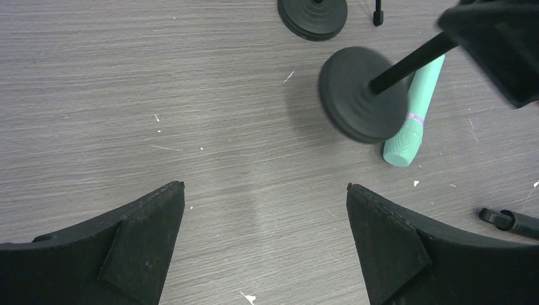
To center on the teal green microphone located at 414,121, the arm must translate right.
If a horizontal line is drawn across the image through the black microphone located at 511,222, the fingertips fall above it.
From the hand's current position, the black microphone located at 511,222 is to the right.
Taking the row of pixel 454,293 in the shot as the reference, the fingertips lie above it.
